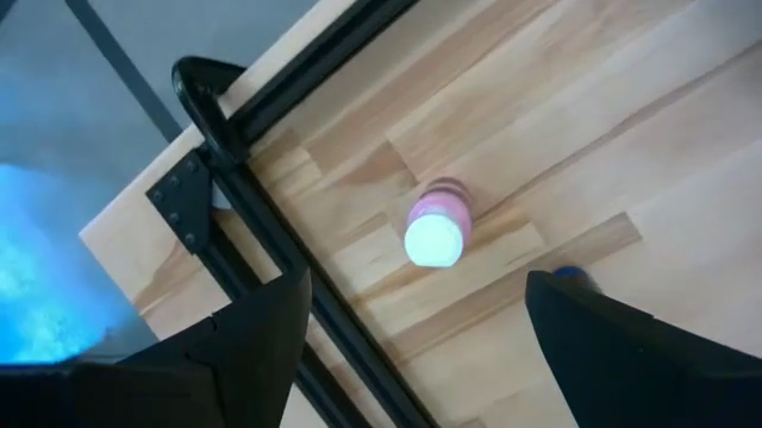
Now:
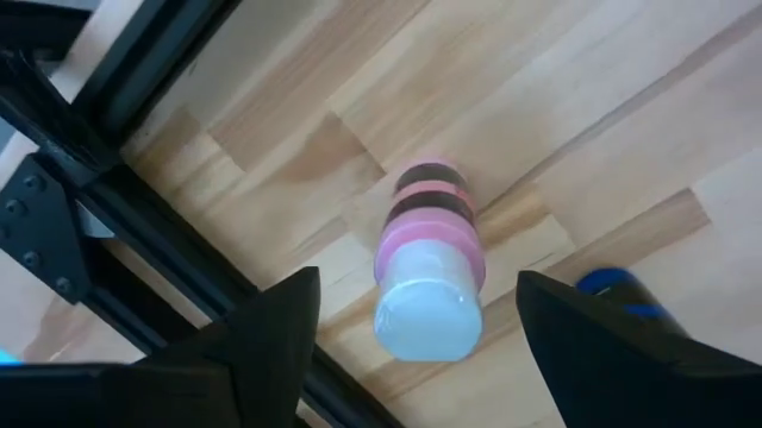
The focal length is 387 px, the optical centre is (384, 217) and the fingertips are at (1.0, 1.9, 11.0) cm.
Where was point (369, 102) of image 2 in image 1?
[413, 135]
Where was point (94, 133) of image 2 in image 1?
[237, 138]
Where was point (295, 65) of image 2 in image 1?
[369, 108]
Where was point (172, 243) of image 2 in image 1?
[268, 216]
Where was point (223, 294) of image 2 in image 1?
[296, 257]
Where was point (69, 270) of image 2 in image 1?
[196, 229]
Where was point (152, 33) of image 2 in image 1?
[287, 84]
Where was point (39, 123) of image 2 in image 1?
[210, 125]
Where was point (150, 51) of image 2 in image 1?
[283, 94]
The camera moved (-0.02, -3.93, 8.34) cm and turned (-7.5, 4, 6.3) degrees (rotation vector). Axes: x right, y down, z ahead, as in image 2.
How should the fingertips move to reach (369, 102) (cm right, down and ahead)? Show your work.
Match in image 1: (413, 135)
Lens distortion: small
Without the rotation = (413, 135) rotated by (7.5, -4, -6.3) degrees = (374, 79)
Shift in y = 79 - 102 = -23 px
Pixels from centre = 79 - 217 = -138 px
Depth = (focal length * move down - pixels from centre * move ahead) / shift = (387 * (-3.93) - (-138) * 8.34) / (-23) = (-1520.91 - (-1150.92)) / (-23) = -369.99 / (-23) = 16.1 cm
Right of the camera = (x - centre x) * depth / focal length = (369 - 384) * 16.1 / 387 = -0.6 cm
Down from the camera = (y - centre y) * depth / focal length = (102 - 217) * 16.1 / 387 = -4.8 cm
Offset = (right, down, depth) - fingertips = (-0.6, -4.8, 16.1) - (1.0, 1.9, 11.0) = (-1.6, -6.7, 5.1) cm
Between the fingers? no
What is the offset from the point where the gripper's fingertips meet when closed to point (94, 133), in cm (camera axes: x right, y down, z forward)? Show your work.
Match in image 1: (237, 138)
Lens distortion: small
Without the rotation = (237, 138) rotated by (7.5, -4, -6.3) degrees = (188, 100)
Shift in x = 188 - 94 = 94 px
Pixels from centre = 188 - 384 = -196 px
Depth = (focal length * move right - pixels from centre * move ahead) / shift = (387 * (-0.02) - (-196) * 8.34) / 94 = (-7.74 - (-1634.64)) / 94 = 1626.9 / 94 = 17.3 cm
Right of the camera: about -13.2 cm
Down from the camera: about -3.8 cm
Offset = (right, down, depth) - fingertips = (-13.2, -3.8, 17.3) - (1.0, 1.9, 11.0) = (-14.2, -5.7, 6.3) cm
Between the fingers? no
